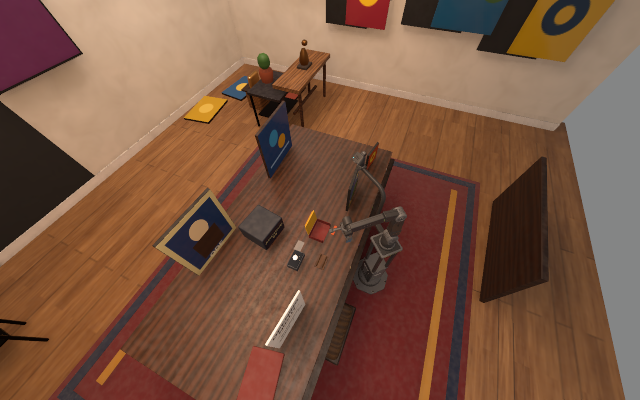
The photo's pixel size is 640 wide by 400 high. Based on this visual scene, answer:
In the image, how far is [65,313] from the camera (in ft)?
7.99

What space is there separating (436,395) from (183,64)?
5.58 metres

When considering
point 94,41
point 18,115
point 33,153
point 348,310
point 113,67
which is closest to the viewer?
point 348,310

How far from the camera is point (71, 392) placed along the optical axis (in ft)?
6.73

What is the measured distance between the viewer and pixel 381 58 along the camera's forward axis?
4.07 meters

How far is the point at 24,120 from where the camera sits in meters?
2.54

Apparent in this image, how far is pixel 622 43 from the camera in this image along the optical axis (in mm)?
2848

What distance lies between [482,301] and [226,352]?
8.028ft

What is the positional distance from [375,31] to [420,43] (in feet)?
2.44

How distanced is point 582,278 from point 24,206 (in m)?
6.41

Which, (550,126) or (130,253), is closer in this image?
(130,253)

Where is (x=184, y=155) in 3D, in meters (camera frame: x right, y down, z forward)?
(-2.149, -0.706, 3.696)

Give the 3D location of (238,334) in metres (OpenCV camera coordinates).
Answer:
(-0.567, 0.935, 1.620)

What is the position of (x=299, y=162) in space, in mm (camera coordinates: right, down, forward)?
(-221, -404, 2512)

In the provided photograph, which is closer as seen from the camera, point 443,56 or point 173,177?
point 173,177

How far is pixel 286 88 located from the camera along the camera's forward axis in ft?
11.13

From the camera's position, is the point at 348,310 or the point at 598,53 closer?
the point at 348,310

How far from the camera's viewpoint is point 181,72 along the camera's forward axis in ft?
13.16

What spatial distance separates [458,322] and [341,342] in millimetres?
1218

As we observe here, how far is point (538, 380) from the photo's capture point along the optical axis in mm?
2061

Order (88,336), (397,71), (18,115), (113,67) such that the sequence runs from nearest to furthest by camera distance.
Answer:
(88,336), (18,115), (113,67), (397,71)

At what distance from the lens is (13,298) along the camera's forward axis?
253.0cm

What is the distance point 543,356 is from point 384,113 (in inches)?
147.36
